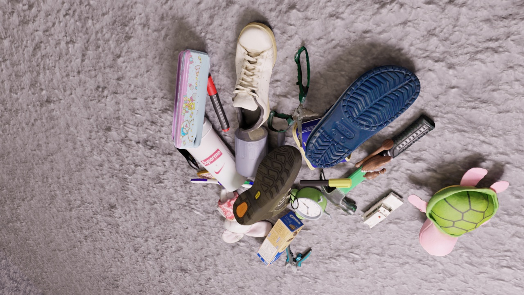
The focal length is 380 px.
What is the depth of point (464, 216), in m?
0.751
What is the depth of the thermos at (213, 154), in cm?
96.5
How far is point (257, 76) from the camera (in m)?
0.745
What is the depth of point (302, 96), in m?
0.790
